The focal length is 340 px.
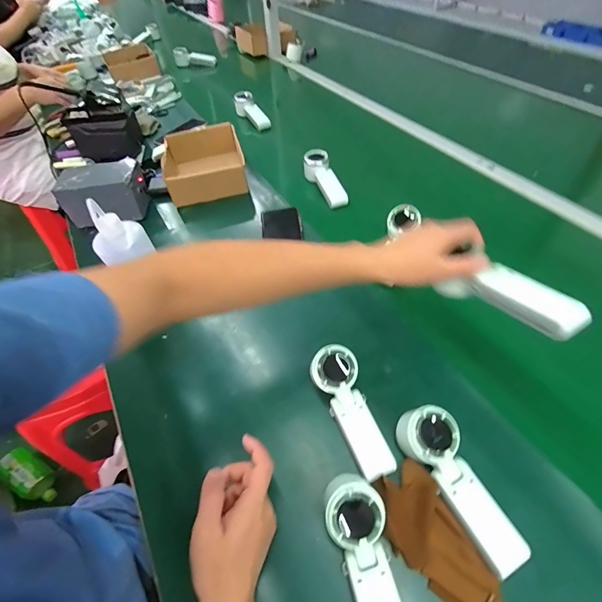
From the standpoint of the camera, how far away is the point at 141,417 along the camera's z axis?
1.489 ft

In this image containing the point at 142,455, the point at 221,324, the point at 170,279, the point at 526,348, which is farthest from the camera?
the point at 526,348

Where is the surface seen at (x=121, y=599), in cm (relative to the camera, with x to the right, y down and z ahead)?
(-17.2, 28.6, 32.1)

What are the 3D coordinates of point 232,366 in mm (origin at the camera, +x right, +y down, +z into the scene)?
(-103, 98, 502)

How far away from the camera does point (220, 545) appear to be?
0.307 meters

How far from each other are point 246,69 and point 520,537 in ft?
6.036

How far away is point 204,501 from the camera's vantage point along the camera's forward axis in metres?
0.329

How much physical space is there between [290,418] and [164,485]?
178 mm

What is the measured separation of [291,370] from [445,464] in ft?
0.767

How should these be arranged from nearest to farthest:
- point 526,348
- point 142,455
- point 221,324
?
point 142,455
point 221,324
point 526,348

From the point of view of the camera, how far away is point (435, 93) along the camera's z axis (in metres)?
2.220

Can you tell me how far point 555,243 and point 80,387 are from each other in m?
1.173

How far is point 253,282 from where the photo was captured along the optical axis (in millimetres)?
353

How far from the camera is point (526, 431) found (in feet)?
2.568

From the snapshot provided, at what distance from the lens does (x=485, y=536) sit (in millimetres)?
342

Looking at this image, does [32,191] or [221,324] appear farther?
[32,191]

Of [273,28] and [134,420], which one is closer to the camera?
[134,420]

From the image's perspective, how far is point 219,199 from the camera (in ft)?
2.541

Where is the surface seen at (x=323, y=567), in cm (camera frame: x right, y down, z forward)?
(2.4, 28.2, 35.4)

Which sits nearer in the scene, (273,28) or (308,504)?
(308,504)

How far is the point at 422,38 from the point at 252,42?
1032 mm

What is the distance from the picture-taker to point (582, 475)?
0.666 metres

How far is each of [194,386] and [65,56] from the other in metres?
1.687
